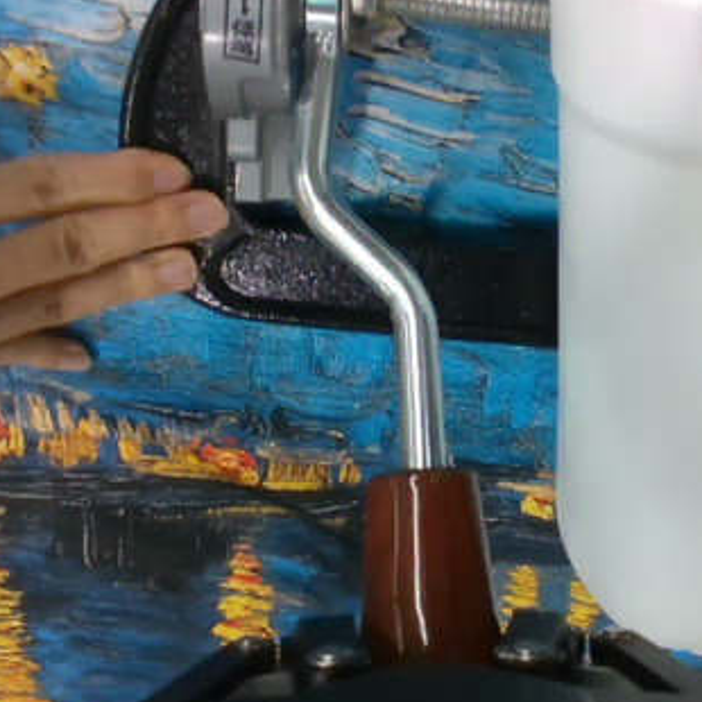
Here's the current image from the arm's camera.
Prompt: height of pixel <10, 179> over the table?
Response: It's 3.6 cm up.

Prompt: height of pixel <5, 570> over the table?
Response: It's 0.0 cm up.

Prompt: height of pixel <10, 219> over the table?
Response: Its height is 3.9 cm.

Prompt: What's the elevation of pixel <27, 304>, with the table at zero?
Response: It's 4.1 cm up.

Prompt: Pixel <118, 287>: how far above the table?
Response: It's 2.5 cm up.

